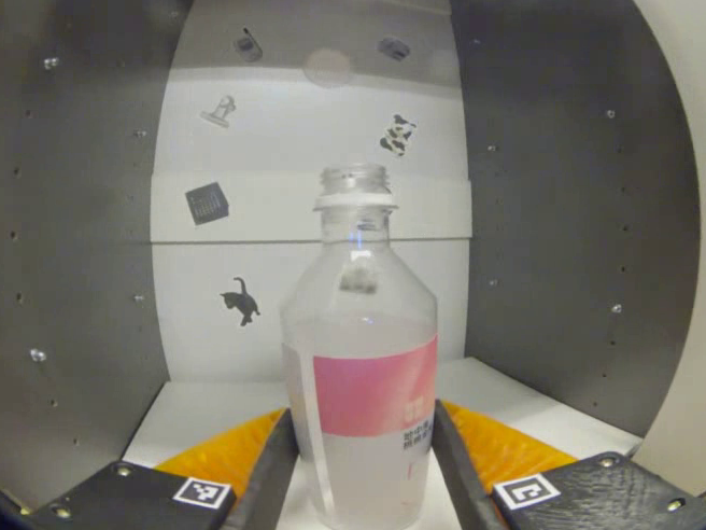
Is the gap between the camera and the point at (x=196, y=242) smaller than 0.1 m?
no
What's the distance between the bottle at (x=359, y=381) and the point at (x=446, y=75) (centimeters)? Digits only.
45.6
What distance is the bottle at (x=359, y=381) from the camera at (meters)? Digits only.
0.104
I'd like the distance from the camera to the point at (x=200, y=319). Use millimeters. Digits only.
351
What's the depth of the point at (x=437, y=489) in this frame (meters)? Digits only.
0.179
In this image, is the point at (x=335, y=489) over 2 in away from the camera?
yes
